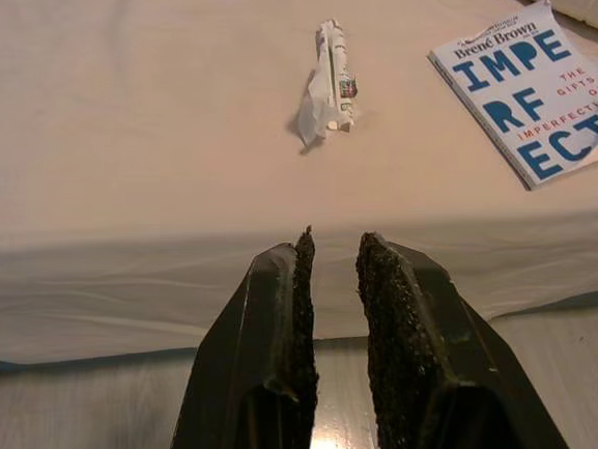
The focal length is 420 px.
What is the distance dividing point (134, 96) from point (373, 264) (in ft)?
1.251

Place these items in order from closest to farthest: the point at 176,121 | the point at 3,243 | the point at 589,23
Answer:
1. the point at 3,243
2. the point at 176,121
3. the point at 589,23

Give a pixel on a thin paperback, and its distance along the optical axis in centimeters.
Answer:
[524, 88], 44.6 centimeters

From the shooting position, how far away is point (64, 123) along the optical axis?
0.381m

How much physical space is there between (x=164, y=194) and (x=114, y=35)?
206mm

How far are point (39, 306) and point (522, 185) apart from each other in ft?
1.587

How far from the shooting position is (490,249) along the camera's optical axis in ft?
1.424

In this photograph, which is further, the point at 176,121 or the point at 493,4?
the point at 493,4

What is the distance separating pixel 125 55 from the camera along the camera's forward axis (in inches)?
16.73

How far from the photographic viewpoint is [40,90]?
0.395 meters

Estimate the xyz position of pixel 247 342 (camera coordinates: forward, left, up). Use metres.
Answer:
(0.064, 0.008, -0.018)

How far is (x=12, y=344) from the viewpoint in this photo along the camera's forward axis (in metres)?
0.446

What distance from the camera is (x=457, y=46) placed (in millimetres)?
475

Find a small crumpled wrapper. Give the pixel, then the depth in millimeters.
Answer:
[325,82], 414 millimeters

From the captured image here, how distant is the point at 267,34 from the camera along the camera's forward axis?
45.9cm

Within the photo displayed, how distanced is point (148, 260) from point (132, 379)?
395 mm

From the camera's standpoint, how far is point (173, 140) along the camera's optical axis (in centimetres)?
38.6

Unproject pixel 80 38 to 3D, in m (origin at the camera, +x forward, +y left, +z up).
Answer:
(0.429, 0.230, 0.195)

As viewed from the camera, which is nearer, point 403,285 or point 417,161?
point 403,285
